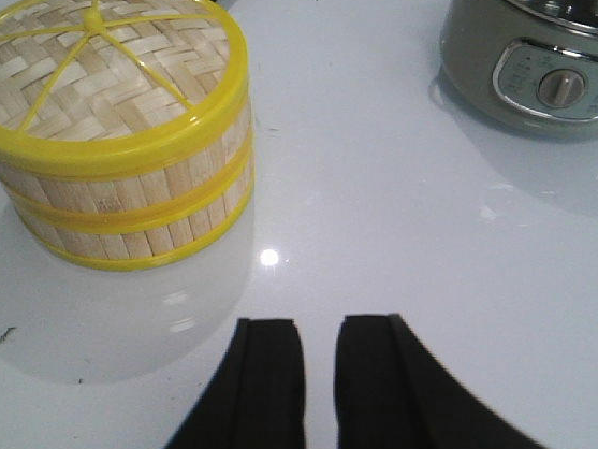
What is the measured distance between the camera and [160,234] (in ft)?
1.419

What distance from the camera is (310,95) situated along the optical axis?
1.988 ft

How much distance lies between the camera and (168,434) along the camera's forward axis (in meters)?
0.383

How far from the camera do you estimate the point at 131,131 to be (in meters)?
0.363

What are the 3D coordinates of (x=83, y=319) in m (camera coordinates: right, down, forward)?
(-0.172, 0.076, 0.432)

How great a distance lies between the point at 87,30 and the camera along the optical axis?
1.293 feet

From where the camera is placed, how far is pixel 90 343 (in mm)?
420

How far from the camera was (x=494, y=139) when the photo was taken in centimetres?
57.5

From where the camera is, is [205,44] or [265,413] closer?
[265,413]

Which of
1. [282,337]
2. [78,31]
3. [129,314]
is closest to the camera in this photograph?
[282,337]

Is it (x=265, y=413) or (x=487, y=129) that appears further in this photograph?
(x=487, y=129)

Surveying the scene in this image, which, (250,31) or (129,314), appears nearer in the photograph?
(129,314)

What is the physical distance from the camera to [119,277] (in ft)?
1.492

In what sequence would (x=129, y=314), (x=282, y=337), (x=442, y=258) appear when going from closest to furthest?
(x=282, y=337)
(x=129, y=314)
(x=442, y=258)

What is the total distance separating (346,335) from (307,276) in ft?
1.167

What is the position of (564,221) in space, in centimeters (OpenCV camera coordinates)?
(25.8, -0.3, 51.1)

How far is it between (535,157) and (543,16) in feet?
0.497

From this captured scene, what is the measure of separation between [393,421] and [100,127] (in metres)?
0.329

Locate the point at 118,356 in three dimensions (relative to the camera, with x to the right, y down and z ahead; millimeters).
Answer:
(-138, 101, 415)

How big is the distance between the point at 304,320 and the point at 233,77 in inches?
7.97

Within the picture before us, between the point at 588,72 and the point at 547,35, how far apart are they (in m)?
0.052

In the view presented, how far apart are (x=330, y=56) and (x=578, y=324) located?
0.407m

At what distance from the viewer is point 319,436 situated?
38.7cm
